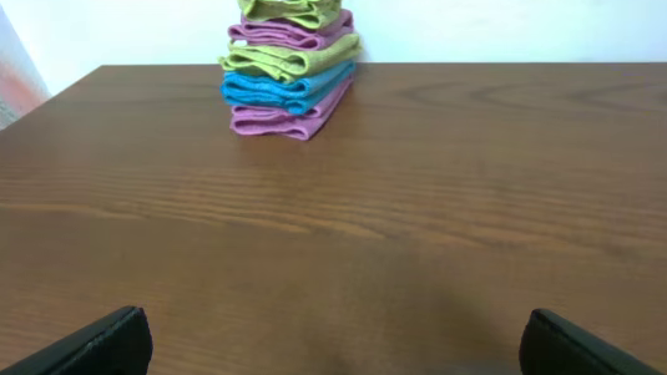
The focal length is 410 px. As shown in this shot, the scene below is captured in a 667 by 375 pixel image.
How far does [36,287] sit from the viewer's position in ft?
1.037

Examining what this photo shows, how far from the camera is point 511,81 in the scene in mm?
521

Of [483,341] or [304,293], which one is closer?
[483,341]

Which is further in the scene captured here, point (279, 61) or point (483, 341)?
point (279, 61)

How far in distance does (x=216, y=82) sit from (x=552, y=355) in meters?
0.589

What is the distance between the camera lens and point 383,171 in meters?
0.396

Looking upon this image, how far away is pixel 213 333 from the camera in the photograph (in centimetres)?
27.2

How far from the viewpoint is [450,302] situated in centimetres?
27.5

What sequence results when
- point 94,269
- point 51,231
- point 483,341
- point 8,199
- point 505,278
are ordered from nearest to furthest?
point 483,341 < point 505,278 < point 94,269 < point 51,231 < point 8,199

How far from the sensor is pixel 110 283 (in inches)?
12.34

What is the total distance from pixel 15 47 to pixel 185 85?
0.416 meters

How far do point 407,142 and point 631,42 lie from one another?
368mm

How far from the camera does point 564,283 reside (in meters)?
0.280

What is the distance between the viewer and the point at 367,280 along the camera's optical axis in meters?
0.295

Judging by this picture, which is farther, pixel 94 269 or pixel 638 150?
pixel 638 150

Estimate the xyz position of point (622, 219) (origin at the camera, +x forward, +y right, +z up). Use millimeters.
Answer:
(321, 231, -26)

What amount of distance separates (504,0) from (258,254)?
1.559 feet

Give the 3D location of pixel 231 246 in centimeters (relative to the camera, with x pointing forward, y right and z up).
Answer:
(33.4, -8.4, -4.8)

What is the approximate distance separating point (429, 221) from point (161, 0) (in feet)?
1.845

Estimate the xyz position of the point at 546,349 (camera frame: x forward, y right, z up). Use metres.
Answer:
(0.085, 0.045, -0.034)

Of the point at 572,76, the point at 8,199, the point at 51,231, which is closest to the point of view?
the point at 51,231

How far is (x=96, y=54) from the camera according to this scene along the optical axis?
0.715 metres

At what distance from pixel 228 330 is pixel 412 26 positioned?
1.616 feet
